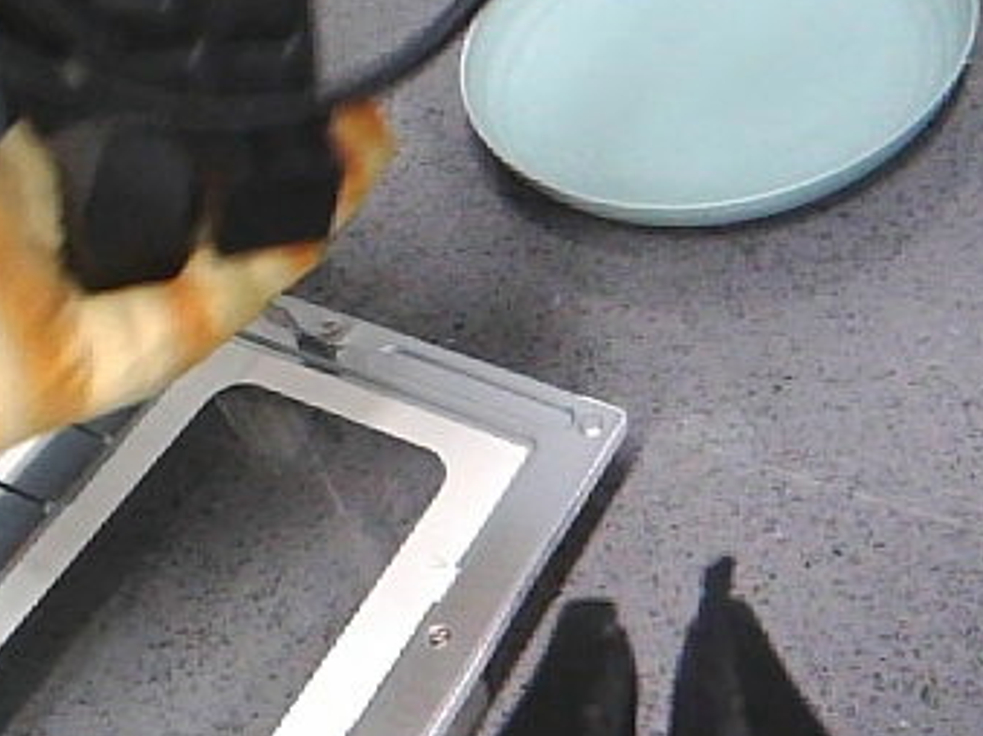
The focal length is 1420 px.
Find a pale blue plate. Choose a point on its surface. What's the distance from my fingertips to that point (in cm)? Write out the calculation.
Where the fingertips would meet: pixel (649, 704), depth ≈ 11.6 cm
Pale blue plate: pixel (714, 53), depth ≈ 56.9 cm
Ahead = object depth - fingertip depth = 56.9 - 11.6 = 45.3 cm
Right of the fingertips ≈ 2.5 cm
Down from the fingertips ≈ -13.1 cm
Distance = sqrt(ahead^2 + right^2 + down^2) = sqrt(45.3^2 + 2.5^2 + (-13.1)^2) = 47.2 cm
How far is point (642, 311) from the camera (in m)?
0.49
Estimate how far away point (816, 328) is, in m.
0.47
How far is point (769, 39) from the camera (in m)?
0.57
